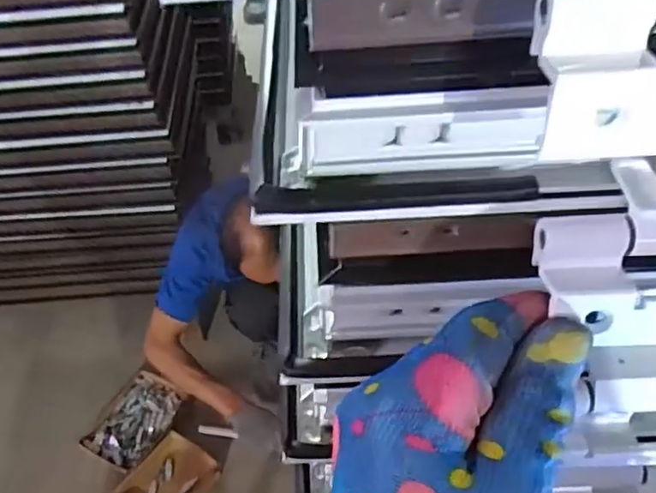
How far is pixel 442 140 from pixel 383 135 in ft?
0.069

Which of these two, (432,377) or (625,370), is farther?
(625,370)

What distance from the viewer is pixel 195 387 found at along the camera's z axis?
1442 mm

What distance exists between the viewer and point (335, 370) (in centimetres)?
25.8

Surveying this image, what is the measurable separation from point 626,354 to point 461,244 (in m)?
0.084

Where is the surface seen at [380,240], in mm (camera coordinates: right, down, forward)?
(20, -2, 235)

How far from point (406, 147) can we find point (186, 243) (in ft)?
3.848

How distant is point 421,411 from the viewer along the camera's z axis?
0.186 meters

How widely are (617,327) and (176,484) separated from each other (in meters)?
1.488

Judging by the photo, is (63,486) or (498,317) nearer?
(498,317)

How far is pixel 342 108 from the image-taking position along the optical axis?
0.216m

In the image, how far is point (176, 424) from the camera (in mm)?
1573

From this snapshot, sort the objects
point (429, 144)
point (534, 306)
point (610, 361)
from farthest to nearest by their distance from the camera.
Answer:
point (610, 361), point (429, 144), point (534, 306)

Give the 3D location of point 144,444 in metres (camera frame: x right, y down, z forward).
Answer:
(-0.485, 0.523, 1.540)

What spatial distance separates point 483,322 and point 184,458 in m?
1.483

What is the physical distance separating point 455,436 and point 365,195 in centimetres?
9.3

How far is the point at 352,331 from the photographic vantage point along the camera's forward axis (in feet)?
0.868

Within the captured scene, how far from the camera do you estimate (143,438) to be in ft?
5.083

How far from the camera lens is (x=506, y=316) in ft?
0.659

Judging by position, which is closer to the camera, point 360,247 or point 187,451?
point 360,247

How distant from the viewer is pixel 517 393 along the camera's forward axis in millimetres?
194

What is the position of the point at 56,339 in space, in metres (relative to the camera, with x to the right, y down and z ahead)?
(-0.843, 0.287, 1.817)

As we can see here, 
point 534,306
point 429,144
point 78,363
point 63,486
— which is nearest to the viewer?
point 534,306
